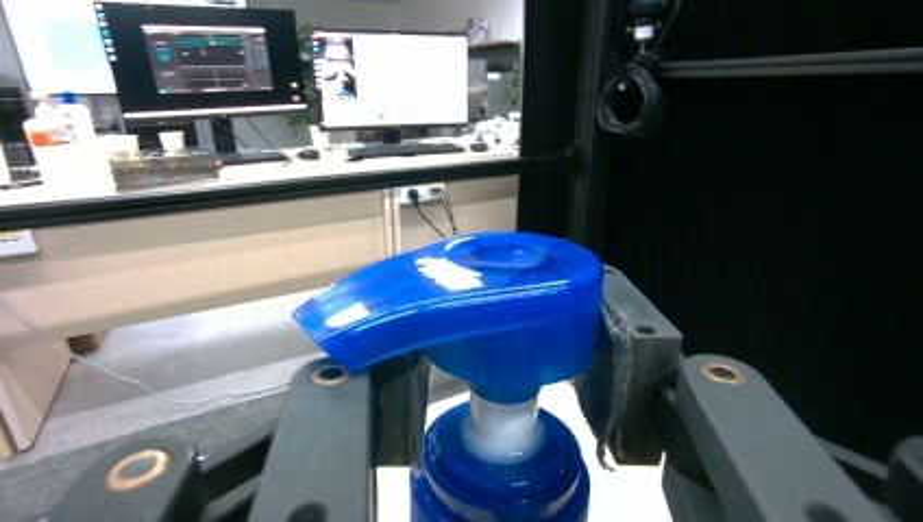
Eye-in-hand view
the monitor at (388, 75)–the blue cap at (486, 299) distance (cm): 189.4
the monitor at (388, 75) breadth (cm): 34.8
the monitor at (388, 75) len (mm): 593
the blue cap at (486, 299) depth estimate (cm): 7.3
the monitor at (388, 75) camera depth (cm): 180.2
